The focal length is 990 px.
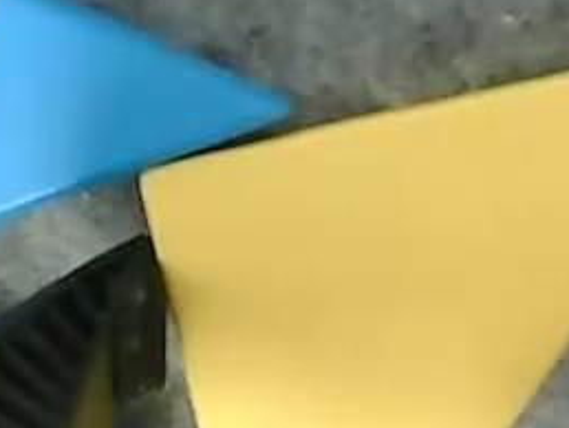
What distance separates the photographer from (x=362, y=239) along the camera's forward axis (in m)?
0.11

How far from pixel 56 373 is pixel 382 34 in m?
0.05

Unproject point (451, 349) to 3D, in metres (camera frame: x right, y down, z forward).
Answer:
(0.018, 0.015, 0.112)

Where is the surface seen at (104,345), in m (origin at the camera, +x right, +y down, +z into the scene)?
(-0.019, 0.014, 0.107)

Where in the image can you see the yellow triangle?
(439, 201)

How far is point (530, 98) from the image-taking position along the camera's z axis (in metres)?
0.10

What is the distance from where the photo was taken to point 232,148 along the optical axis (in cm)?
11.1

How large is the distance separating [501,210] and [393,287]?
14 mm

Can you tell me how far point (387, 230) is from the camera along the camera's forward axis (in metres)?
0.11

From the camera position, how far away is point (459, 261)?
4.30 inches

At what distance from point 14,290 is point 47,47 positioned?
3.5 cm

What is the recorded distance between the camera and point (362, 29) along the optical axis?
112 millimetres

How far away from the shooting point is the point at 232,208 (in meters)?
0.11

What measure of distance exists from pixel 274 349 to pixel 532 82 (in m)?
0.04

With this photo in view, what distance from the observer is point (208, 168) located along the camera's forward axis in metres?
0.11
